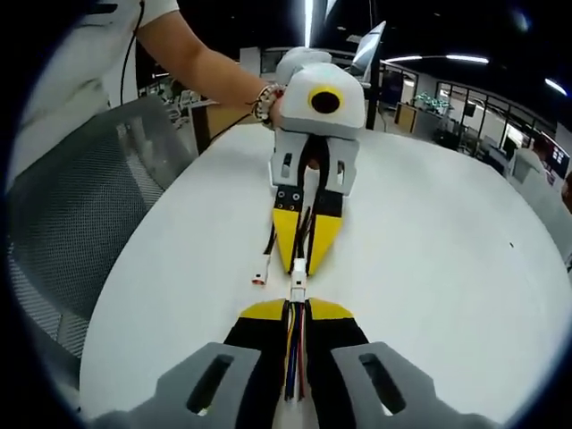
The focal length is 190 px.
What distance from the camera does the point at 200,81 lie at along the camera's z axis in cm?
22.3

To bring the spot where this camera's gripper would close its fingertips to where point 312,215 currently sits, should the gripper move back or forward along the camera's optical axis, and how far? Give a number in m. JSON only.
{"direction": "forward", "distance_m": 0.030}

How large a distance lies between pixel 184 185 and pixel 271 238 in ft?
0.59

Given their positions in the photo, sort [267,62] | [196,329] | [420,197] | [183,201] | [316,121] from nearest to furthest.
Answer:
[196,329] → [316,121] → [183,201] → [420,197] → [267,62]

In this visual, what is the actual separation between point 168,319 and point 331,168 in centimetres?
18.8

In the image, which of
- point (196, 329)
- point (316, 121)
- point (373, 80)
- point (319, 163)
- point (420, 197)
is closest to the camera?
point (196, 329)

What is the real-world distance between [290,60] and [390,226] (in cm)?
20.0

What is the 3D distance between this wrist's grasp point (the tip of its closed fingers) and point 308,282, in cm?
1.6

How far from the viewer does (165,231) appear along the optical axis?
0.18m

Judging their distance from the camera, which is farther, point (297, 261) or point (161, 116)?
point (161, 116)

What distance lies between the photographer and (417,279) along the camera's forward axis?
0.460ft

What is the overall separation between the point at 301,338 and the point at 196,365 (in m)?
0.08

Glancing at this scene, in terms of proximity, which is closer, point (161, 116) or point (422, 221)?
point (422, 221)

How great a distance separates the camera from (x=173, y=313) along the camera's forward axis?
0.373 feet

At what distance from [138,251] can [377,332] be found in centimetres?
24.1

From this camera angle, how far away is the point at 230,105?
248mm

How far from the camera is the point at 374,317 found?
0.12 metres

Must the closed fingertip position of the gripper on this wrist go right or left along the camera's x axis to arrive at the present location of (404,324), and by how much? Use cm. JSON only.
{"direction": "right", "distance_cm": 7.4}

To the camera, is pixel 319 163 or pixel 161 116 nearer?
pixel 319 163

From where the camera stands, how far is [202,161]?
32.0 centimetres

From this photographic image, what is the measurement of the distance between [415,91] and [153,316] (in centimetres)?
690.1

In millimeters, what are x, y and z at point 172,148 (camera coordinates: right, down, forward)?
(-222, -129, 281)

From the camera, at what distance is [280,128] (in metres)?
0.17

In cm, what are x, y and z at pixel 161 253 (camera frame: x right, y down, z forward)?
(-13.4, 3.6, 15.7)

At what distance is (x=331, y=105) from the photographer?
129 mm

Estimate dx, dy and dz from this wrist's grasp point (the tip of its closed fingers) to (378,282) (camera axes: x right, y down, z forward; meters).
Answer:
(0.060, -0.001, 0.013)

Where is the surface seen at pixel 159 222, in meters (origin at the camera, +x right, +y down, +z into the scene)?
(-0.165, 0.005, 0.192)
